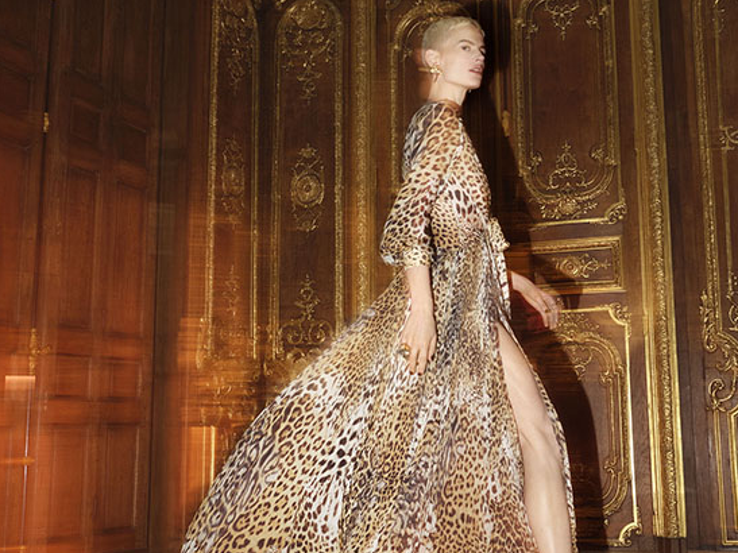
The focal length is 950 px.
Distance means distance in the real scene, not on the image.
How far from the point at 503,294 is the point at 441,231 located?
25 centimetres

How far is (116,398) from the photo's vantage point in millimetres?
4665

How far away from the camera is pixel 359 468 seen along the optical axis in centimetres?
221

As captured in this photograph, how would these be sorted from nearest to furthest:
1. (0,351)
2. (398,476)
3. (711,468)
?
(398,476) < (0,351) < (711,468)

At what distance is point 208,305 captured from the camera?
525 cm

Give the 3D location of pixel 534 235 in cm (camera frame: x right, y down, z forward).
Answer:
(92, -22, 520)

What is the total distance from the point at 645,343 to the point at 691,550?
1.07m

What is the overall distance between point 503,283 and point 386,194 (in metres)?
3.18

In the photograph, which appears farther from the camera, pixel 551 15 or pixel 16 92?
pixel 551 15

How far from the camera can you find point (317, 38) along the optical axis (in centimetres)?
597

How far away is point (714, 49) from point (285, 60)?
2.58 metres

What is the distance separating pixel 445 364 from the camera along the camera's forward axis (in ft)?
7.67

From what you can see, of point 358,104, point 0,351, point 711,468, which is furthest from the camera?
point 358,104

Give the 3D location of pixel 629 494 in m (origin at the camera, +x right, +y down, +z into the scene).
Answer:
(1.35, 1.13, 4.82)

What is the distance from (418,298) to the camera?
225 centimetres

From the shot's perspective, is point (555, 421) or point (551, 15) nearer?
point (555, 421)

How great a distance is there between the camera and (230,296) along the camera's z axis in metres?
5.50

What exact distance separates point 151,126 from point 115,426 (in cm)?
159

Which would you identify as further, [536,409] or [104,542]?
[104,542]

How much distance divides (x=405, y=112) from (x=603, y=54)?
1.18 meters

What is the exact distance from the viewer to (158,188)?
16.8 ft

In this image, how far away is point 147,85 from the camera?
510cm

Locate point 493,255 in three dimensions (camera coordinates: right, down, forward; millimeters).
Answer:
(326, -53, 2463)
